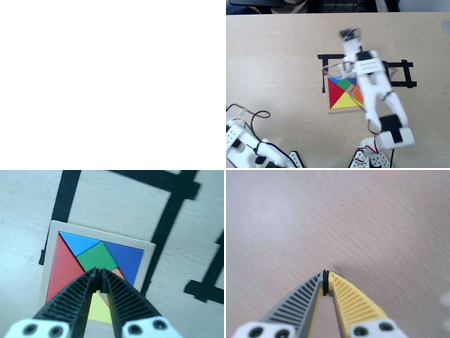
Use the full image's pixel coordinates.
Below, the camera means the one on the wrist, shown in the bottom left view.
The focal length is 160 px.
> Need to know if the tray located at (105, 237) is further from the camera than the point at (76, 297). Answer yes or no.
yes
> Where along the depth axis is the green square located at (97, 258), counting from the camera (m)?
0.186 m
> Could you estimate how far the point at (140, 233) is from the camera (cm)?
18.6 cm
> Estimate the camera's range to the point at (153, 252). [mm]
191 mm
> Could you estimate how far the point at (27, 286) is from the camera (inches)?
8.0 in
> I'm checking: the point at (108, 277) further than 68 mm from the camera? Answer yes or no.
yes
